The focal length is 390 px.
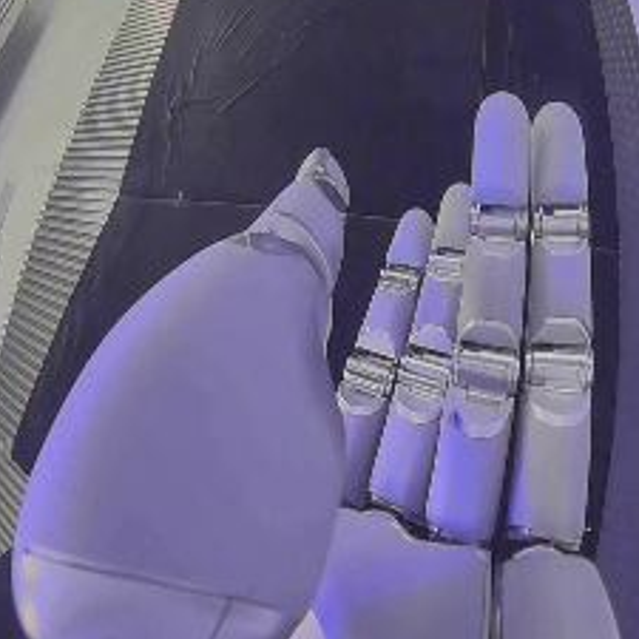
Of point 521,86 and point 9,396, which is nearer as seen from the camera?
point 521,86

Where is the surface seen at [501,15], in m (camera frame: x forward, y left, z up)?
(0.780, -0.464, 0.589)

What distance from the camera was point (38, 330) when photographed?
3.451 ft

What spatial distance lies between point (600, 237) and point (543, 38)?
421 mm

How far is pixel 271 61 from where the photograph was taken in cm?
95.6

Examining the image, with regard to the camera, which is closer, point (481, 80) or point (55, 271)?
point (481, 80)

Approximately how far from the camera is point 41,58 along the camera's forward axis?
1.527 meters

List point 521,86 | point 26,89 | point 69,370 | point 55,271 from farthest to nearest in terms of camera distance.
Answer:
point 26,89 → point 55,271 → point 69,370 → point 521,86

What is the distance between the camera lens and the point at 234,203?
88.1cm

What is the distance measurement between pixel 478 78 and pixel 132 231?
937 millimetres

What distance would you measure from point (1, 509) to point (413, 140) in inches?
57.50

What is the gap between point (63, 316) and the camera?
960 mm

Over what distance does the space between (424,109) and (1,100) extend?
218.4cm

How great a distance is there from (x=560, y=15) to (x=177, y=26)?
121.3 centimetres

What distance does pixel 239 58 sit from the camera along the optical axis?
3.280ft

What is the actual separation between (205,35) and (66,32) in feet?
3.719

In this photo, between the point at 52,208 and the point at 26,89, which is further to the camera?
the point at 26,89

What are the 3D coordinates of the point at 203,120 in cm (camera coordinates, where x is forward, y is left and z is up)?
(98.7, 32.4, 44.6)

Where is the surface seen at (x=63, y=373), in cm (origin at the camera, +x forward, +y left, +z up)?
(90.6, 69.2, -12.9)

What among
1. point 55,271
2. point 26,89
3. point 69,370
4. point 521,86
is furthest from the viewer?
point 26,89

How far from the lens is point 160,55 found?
1137mm

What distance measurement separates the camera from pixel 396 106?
80.7 centimetres

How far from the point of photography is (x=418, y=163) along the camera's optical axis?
2.498ft
